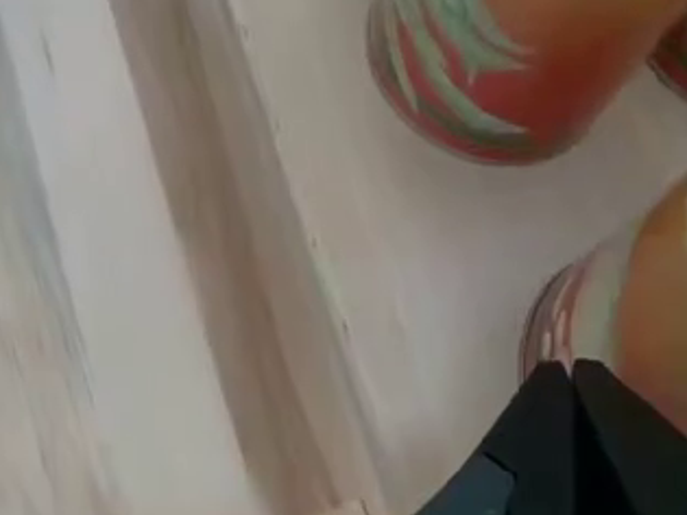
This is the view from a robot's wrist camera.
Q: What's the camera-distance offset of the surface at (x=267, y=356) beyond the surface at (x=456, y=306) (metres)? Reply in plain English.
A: The surface at (x=267, y=356) is farther by 0.14 meters.
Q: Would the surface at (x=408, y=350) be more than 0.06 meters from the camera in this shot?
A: yes
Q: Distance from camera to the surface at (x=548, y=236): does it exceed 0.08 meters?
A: yes
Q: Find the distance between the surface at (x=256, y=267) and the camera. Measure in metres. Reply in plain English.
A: Somewhere near 0.32 meters.
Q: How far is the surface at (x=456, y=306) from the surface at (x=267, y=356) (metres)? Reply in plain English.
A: Best guess: 0.15 meters.
